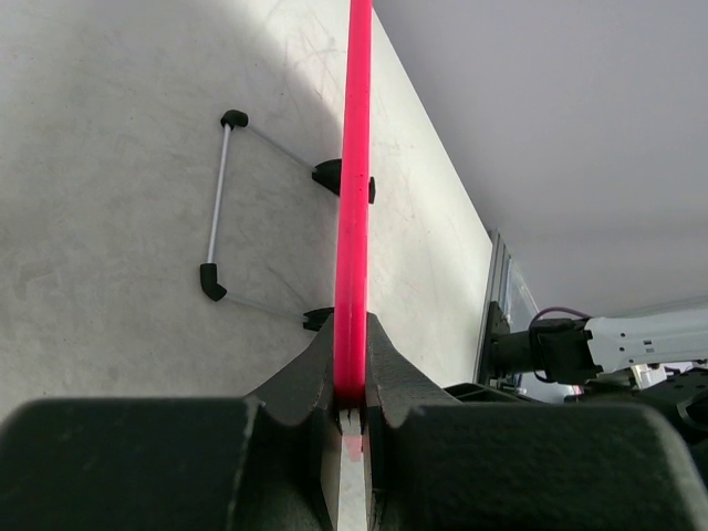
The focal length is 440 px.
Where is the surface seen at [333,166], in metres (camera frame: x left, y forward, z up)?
(0.022, 0.429, 0.104)

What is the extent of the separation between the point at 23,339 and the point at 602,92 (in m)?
0.790

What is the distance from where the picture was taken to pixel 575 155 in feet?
2.462

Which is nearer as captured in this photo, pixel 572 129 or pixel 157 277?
pixel 157 277

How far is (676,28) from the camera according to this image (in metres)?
0.603

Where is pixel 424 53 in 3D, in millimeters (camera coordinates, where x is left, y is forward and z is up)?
(-113, 718, 364)

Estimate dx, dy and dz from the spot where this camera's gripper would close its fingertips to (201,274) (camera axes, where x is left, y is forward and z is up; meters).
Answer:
(0.099, 0.134, 0.016)

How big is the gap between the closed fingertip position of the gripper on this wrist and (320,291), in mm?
235

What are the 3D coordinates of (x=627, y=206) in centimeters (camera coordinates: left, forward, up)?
(-49.4, 78.1, 12.0)

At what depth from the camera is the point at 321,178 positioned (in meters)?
0.420

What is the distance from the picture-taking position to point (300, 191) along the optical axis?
394 mm

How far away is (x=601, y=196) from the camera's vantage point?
2.567 feet

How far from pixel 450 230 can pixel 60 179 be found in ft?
1.810

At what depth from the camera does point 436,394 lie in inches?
3.17

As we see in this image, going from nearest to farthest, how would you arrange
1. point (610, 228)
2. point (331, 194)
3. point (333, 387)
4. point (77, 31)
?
1. point (333, 387)
2. point (77, 31)
3. point (331, 194)
4. point (610, 228)

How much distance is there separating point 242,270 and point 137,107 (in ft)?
0.414

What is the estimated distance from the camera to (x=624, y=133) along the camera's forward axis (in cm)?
70.6

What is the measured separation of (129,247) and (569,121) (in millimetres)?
716

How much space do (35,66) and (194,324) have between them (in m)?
0.166

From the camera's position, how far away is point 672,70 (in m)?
0.634

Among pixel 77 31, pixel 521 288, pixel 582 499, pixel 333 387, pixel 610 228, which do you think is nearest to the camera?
pixel 582 499

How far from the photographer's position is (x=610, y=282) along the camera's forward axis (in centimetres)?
89.0

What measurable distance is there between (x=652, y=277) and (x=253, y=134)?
845 millimetres

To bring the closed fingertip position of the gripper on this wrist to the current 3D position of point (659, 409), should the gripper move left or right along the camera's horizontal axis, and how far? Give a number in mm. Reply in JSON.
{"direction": "right", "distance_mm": 225}

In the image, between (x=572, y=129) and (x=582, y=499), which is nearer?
(x=582, y=499)

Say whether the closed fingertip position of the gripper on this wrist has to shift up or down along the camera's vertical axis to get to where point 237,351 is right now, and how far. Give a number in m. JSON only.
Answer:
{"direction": "down", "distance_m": 0.036}
